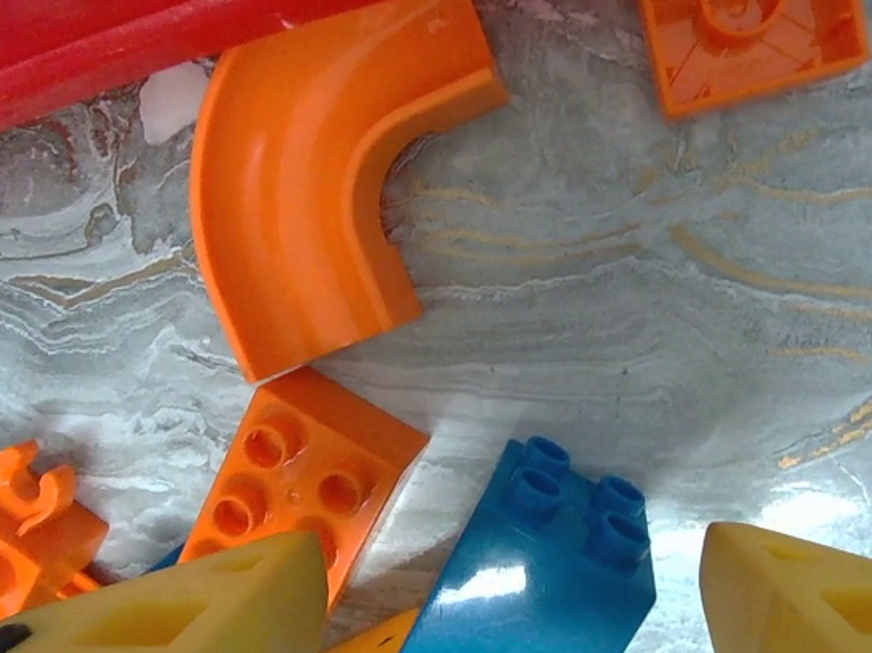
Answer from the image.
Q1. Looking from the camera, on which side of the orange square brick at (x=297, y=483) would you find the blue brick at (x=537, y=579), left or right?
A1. Right

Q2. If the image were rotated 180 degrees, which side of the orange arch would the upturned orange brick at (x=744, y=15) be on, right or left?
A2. Left

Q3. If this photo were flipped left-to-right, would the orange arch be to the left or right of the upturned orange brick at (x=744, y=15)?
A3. Right

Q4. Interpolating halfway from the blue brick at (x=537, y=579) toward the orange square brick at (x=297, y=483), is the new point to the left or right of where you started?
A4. Left

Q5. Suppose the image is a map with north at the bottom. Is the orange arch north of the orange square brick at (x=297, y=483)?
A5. No

